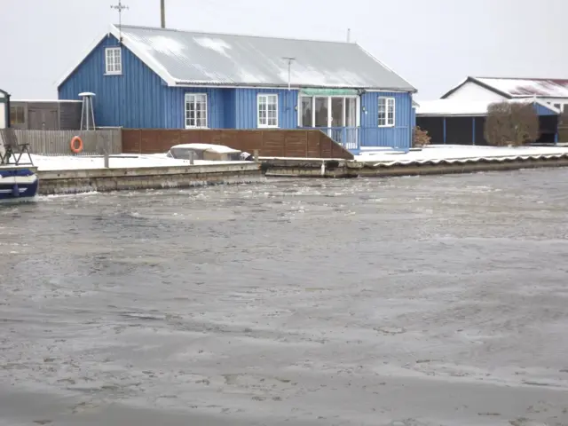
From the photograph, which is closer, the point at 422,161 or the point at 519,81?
the point at 422,161

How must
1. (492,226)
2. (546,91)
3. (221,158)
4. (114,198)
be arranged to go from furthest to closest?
(546,91)
(221,158)
(114,198)
(492,226)

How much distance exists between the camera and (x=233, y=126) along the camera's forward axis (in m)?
42.5

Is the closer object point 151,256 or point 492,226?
point 151,256

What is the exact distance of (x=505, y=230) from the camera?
19844 mm

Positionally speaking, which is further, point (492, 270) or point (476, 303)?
point (492, 270)

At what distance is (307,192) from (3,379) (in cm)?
2144

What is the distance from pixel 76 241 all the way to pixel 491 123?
136ft

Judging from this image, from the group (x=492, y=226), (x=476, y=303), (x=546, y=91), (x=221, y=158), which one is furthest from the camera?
(x=546, y=91)

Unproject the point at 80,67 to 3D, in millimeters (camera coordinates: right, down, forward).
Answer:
(-8398, -6019, 44469)

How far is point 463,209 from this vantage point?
24.4 meters

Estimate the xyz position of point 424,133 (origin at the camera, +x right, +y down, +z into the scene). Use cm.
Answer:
(713, -403, 5469)

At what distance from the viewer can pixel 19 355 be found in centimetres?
979

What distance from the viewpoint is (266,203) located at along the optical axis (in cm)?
2598

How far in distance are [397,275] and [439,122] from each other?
47104 millimetres

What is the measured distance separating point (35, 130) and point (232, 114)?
837 cm

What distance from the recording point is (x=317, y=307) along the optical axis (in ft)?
39.6

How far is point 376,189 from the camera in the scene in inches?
1210

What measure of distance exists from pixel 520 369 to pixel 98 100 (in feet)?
119

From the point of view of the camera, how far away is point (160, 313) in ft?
38.4

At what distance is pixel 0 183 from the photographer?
25.0m

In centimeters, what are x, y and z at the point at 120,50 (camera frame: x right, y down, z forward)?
(-644, -641, 4244)

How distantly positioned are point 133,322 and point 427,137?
46534 mm
